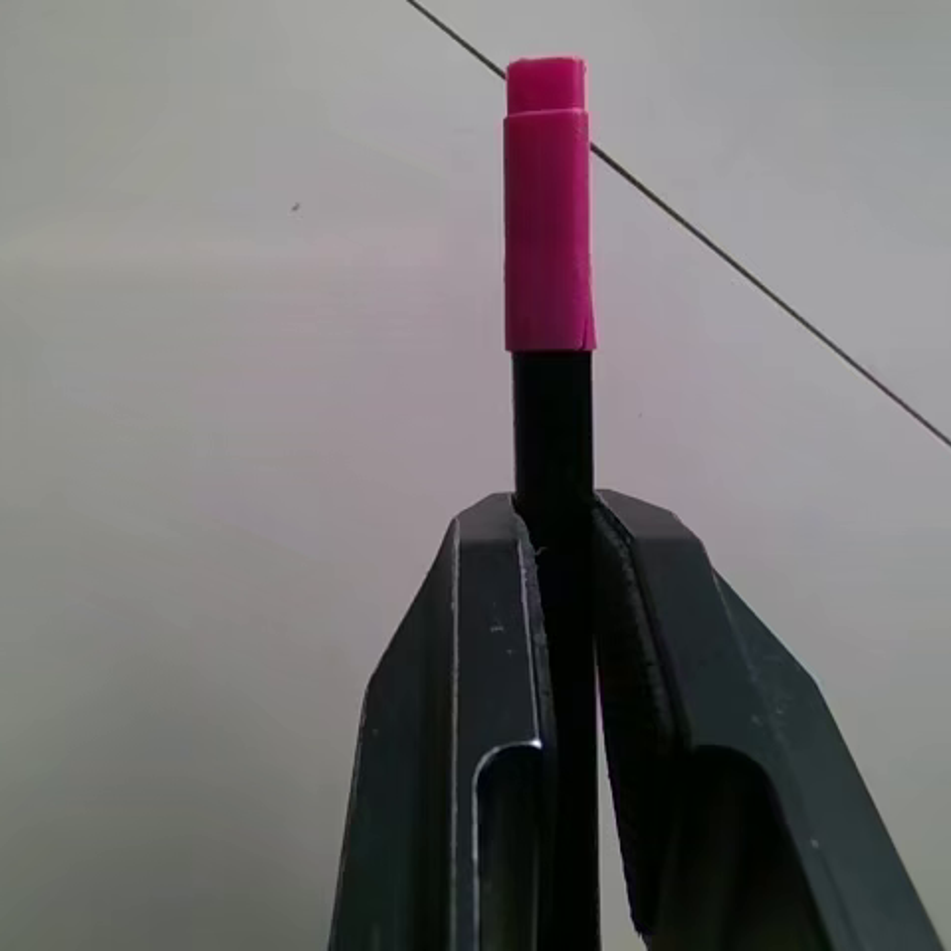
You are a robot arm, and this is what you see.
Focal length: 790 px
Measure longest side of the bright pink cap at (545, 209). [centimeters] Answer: Maybe 3.2 centimetres.
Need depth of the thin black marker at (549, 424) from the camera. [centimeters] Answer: 8.8 centimetres from the camera.
